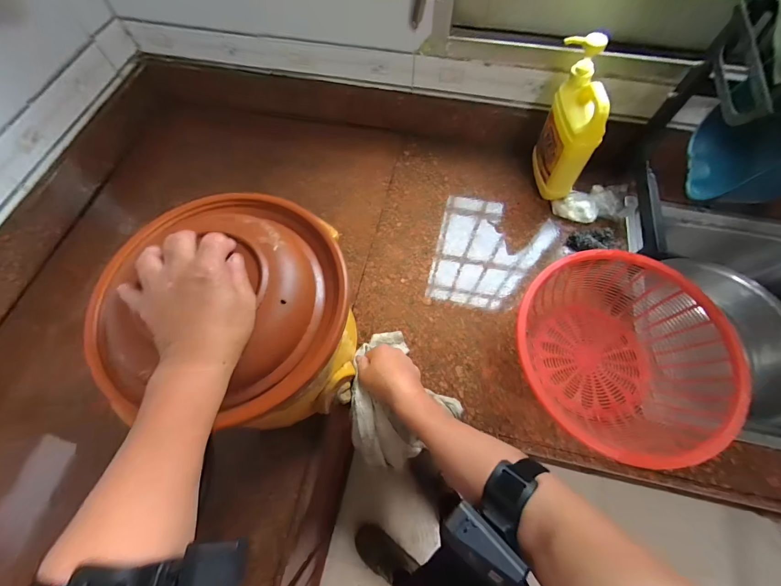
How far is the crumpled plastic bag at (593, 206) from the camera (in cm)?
61.8
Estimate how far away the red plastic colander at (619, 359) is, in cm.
48.0
